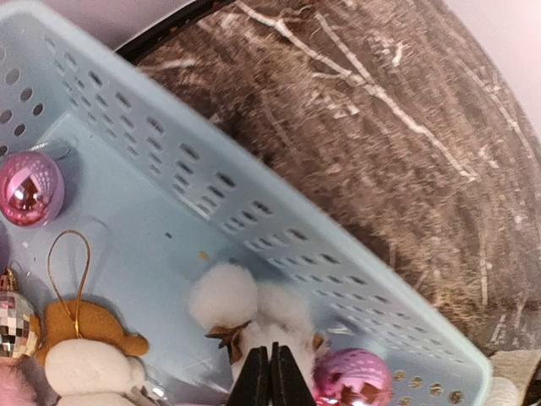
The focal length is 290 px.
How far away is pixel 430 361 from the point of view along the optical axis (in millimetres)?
137

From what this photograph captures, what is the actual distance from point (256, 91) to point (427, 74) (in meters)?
0.20

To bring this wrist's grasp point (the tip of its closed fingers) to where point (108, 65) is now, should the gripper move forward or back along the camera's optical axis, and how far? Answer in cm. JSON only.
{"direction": "back", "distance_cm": 2.0}

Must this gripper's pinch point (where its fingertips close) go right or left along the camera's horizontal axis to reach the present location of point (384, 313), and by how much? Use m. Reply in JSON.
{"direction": "right", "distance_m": 0.052}

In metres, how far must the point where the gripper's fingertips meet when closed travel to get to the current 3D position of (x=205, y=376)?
0.07

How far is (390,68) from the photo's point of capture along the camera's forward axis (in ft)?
0.76

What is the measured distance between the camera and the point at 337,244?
0.09 metres

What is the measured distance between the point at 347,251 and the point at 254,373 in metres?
0.05

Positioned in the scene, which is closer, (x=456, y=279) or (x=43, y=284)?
(x=43, y=284)

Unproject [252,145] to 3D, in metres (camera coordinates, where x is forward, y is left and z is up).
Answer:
(0.174, 0.007, 0.036)

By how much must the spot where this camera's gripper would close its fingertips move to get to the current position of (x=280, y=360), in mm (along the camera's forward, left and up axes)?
(-13, -3, 7)

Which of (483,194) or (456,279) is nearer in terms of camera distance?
(456,279)

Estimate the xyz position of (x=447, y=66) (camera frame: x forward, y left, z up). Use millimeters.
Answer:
(273, -221, 165)

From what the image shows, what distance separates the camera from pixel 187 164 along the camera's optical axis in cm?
10.1

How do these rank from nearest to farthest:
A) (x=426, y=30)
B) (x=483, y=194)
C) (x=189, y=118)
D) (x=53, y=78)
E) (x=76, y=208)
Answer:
(x=189, y=118), (x=53, y=78), (x=76, y=208), (x=483, y=194), (x=426, y=30)

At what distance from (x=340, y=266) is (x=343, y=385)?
80mm

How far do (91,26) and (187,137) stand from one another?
0.521ft

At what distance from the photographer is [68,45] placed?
2.81 inches

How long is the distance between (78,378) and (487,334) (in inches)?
14.04

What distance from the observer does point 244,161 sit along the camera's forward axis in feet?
0.26

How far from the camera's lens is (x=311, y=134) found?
0.19 meters

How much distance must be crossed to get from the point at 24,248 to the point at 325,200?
0.595 feet

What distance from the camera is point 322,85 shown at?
7.89 inches

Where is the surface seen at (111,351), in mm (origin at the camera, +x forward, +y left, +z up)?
(115, 74, -72)

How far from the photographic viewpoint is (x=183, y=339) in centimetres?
13.8

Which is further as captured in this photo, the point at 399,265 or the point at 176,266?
the point at 399,265

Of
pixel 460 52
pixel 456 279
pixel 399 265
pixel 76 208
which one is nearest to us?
pixel 76 208
